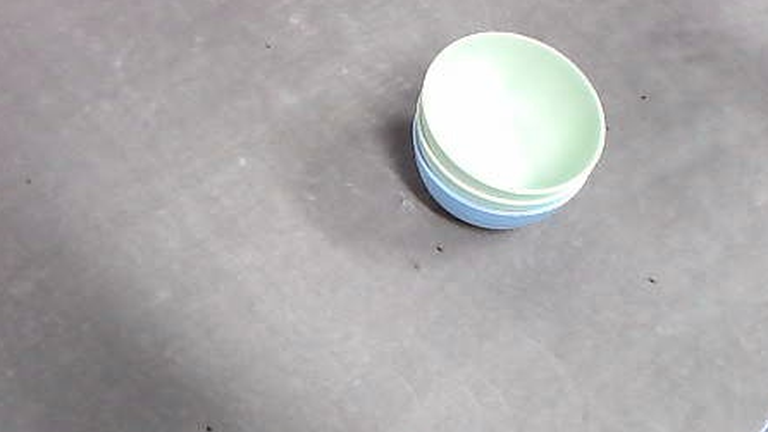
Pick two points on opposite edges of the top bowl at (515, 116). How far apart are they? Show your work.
True size ≈ 13.6 cm
Edge pixels: (446, 47), (575, 176)
Size in pixels = √((575 − 446)² + (176 − 47)²) = 182 px
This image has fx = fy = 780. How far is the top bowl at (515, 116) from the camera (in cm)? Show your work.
Depth = focal length × true size / size in pixels = 780 × 13.6 / 182 = 58.3 cm
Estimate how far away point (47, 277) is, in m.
0.56
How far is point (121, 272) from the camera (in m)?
0.56
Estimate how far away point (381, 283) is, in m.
0.58
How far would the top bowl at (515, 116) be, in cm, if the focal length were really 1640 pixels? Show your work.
Depth = focal length × true size / size in pixels = 1640 × 13.6 / 182 = 122.5 cm
